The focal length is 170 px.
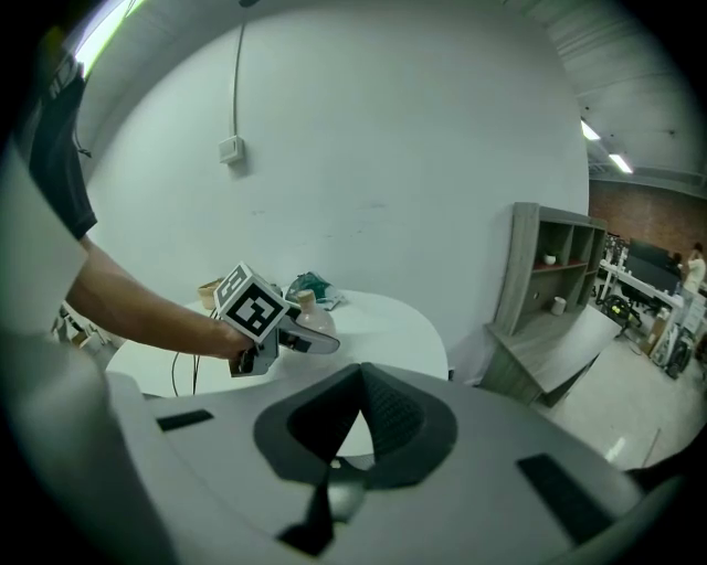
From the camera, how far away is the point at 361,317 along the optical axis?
43.0 centimetres

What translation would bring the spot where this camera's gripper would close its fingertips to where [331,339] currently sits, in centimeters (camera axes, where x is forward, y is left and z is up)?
(16.7, 3.4, -4.6)

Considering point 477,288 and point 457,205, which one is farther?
point 477,288

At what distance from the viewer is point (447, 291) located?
70.6 centimetres

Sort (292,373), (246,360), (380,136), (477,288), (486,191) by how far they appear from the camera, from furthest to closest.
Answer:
(477,288) > (486,191) > (380,136) > (292,373) > (246,360)

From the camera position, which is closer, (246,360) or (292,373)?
(246,360)

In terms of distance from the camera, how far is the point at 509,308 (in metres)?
0.649

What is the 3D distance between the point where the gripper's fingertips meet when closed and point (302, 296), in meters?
0.195

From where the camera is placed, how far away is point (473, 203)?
0.557 m

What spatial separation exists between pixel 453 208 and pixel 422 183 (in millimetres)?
157

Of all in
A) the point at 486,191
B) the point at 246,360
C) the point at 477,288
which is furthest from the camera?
the point at 477,288

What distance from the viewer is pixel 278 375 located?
0.273m

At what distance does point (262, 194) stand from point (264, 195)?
0.011 metres

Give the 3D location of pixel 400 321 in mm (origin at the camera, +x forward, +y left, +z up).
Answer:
(396, -108, -100)

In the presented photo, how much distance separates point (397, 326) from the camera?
15.08 inches

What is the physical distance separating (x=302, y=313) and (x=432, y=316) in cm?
66.8

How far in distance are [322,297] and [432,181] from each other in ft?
1.859

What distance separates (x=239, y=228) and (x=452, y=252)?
89.4 centimetres

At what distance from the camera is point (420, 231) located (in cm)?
60.6

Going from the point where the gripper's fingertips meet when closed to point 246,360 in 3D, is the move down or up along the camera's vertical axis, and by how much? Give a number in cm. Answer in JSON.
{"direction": "down", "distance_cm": 7.2}

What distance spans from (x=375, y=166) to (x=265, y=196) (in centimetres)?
42.2

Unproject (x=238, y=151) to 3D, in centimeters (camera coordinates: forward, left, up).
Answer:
(44.9, 43.8, 48.0)

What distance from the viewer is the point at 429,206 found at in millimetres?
570

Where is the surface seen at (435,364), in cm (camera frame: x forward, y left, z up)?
(26.6, -14.3, -15.1)

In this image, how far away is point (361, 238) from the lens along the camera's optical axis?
619mm

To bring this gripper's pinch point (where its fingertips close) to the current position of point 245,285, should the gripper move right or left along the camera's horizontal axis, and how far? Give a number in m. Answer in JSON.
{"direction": "left", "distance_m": 0.126}

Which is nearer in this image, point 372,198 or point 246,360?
point 246,360
